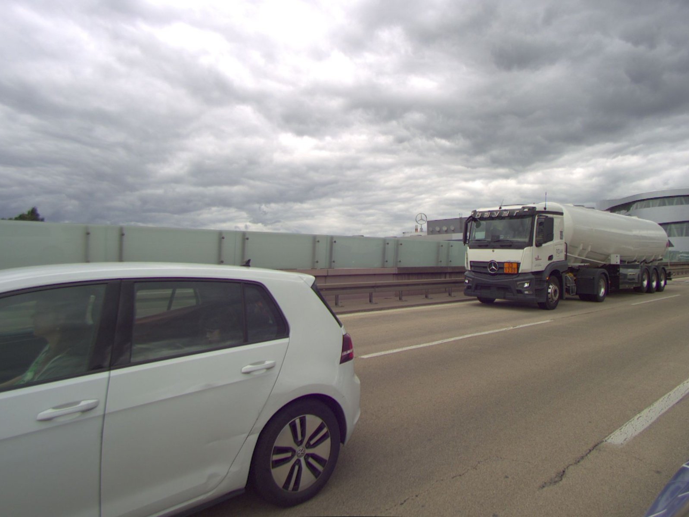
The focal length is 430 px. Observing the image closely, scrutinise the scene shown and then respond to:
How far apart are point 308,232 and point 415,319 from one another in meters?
4.44

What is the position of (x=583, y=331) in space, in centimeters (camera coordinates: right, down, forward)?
(481, 141, 851)

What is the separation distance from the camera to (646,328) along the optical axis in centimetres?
885

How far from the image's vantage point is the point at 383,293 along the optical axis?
1479 centimetres

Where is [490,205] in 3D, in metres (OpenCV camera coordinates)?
(4.75, -1.64, 13.76)

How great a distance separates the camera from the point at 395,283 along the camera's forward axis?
13.4 metres

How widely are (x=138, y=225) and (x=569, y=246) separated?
1291 cm

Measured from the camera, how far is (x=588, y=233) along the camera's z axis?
14.4 meters

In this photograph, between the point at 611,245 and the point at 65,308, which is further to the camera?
the point at 611,245

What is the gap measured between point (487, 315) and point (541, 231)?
145 inches

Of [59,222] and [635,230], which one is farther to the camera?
[635,230]

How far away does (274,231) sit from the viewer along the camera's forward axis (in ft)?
39.5

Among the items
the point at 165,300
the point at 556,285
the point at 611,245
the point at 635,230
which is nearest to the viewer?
the point at 165,300

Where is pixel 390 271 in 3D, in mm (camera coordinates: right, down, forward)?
(1630, 438, 14859)

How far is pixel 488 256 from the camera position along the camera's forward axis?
42.0 ft

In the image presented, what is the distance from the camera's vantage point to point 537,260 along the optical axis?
39.1 feet

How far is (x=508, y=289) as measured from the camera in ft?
40.9

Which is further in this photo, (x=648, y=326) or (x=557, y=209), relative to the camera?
(x=557, y=209)

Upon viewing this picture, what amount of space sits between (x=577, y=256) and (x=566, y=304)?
7.48 feet

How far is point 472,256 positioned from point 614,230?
6501mm

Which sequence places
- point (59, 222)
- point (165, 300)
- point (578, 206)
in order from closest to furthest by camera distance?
point (165, 300)
point (59, 222)
point (578, 206)

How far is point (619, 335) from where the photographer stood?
319 inches

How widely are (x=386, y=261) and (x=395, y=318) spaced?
4930 mm
